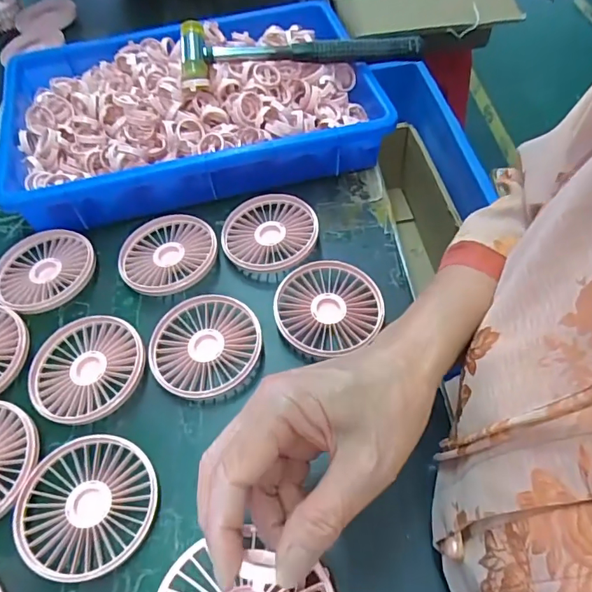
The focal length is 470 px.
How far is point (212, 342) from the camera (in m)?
0.367
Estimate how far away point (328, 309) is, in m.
0.381
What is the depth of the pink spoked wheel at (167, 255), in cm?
42.8
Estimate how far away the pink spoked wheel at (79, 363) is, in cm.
37.0
